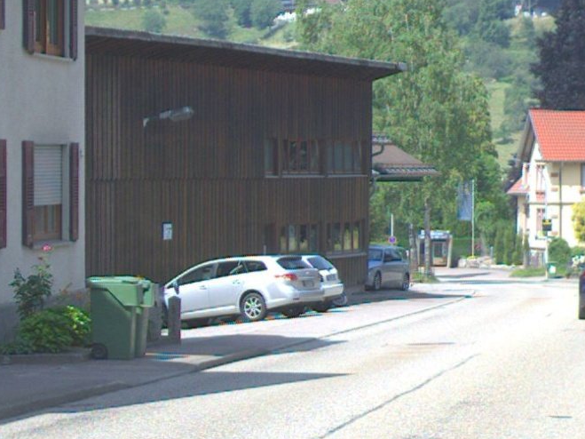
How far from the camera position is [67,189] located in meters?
45.2

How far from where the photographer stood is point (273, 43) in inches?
3154

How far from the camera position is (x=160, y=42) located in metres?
73.5

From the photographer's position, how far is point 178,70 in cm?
7640

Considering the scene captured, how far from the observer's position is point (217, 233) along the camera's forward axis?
7935 centimetres

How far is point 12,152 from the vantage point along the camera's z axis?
41842 mm

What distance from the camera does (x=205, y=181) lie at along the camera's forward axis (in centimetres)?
7861
